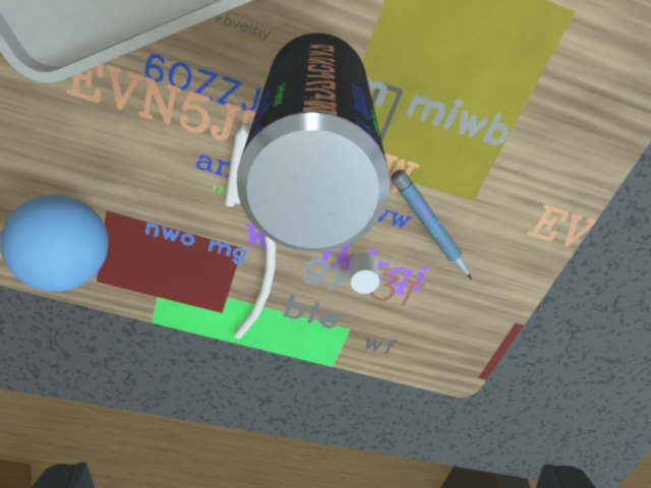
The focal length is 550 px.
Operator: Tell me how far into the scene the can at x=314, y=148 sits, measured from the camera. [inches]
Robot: 7.0
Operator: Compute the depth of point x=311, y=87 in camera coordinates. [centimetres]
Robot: 19.9
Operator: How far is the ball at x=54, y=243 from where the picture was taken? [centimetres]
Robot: 29.6
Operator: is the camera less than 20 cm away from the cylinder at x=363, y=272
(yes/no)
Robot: No.
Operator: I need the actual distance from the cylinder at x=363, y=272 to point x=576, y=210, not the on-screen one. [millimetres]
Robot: 139
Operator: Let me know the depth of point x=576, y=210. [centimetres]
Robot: 34.2
